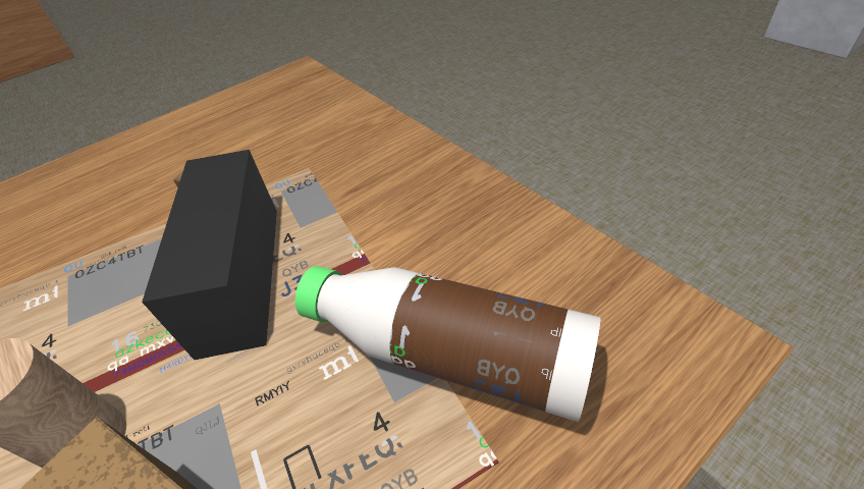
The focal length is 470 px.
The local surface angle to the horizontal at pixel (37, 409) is 90°.
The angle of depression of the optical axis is 46°.
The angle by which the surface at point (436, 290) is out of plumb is 78°.
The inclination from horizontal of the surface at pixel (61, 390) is 90°.
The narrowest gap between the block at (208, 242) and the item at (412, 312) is 26 mm.
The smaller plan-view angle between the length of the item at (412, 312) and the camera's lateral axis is 21°.
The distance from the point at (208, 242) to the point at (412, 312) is 123 mm.
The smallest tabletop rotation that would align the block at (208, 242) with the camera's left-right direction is 80°.
